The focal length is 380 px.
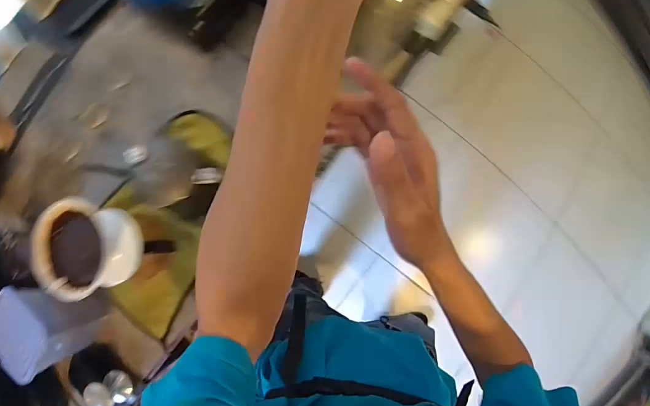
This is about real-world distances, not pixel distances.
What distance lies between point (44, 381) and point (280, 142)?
2.074 feet

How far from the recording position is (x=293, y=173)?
21.2 centimetres

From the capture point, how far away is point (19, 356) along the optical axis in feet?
1.09

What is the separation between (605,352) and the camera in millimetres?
1423

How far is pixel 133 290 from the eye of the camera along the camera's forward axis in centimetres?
53.6

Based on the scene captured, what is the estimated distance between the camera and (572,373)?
1.40 m

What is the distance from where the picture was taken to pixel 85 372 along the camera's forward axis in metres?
0.51

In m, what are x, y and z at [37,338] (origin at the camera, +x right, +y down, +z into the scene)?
(-0.347, 0.166, 0.342)

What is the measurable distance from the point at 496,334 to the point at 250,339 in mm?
239

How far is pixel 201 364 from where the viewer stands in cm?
23.1

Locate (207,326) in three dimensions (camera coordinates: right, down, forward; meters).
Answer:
(-0.082, 0.088, 0.250)

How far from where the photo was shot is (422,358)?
544mm

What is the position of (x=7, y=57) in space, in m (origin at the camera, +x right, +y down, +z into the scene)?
(-0.692, -0.348, 0.578)

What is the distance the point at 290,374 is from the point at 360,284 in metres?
1.03

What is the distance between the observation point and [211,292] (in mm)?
243
